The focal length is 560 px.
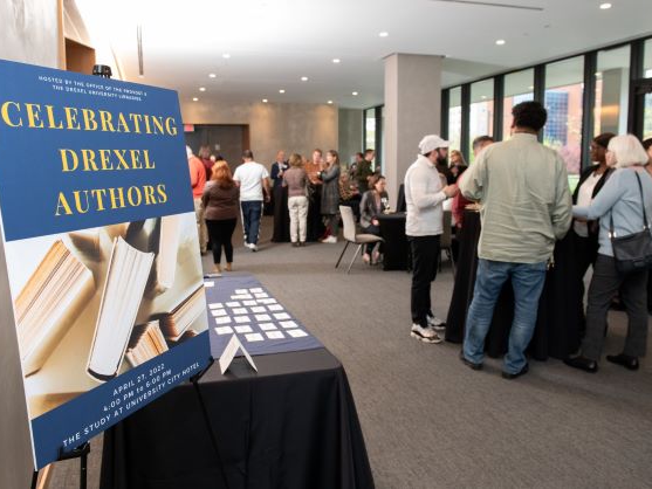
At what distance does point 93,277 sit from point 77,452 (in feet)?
1.18

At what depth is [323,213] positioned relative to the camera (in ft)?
31.6

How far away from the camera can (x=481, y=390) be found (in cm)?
336

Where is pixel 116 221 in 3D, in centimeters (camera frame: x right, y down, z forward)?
(-47, -5, 126)

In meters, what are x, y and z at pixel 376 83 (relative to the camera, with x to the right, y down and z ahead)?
(1.19, -3.81, 13.37)

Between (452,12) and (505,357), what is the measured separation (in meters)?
4.89

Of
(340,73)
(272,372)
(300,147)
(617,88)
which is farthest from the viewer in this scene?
(300,147)

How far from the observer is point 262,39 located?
8.25m

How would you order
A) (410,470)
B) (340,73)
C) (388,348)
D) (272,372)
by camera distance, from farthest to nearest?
1. (340,73)
2. (388,348)
3. (410,470)
4. (272,372)

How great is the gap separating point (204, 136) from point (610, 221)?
49.4 ft

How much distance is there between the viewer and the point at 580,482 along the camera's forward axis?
240cm

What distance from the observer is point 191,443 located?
1.71 meters

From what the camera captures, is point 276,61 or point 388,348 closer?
point 388,348

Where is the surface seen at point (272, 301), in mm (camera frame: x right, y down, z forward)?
(-233, 245, 2430)

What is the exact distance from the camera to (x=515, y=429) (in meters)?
2.86

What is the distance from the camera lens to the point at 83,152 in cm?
120

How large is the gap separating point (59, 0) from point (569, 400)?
12.5ft

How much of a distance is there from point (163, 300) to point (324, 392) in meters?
0.64

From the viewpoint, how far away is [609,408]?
10.2 feet

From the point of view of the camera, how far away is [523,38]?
28.2 ft

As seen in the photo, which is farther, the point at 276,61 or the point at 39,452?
the point at 276,61

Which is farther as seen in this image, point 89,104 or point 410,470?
point 410,470

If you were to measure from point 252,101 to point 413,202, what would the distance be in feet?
44.4
